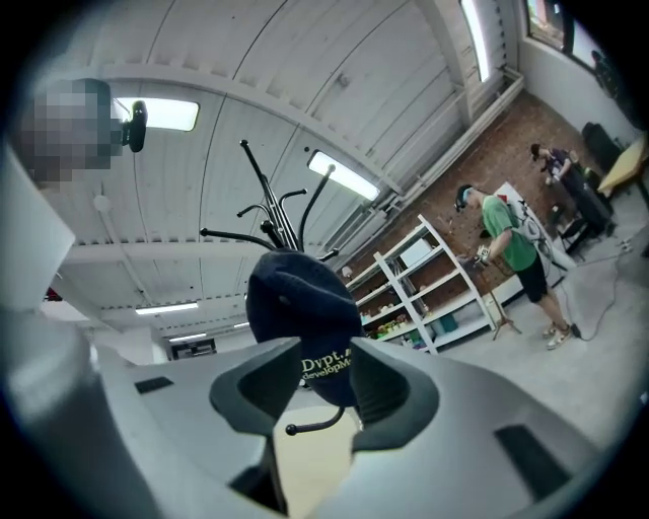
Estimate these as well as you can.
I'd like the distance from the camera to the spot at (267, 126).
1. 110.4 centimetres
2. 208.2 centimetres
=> 1
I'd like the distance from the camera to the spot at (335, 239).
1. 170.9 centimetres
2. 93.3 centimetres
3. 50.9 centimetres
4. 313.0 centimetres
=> 4
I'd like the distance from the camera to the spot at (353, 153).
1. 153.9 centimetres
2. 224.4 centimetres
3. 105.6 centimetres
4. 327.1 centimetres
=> 1
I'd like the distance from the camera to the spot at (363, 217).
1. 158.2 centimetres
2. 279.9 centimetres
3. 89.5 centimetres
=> 2
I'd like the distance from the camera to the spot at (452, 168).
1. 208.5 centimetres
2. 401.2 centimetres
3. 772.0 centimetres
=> 1
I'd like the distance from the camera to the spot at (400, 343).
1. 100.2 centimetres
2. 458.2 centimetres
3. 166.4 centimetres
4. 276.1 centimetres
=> 4
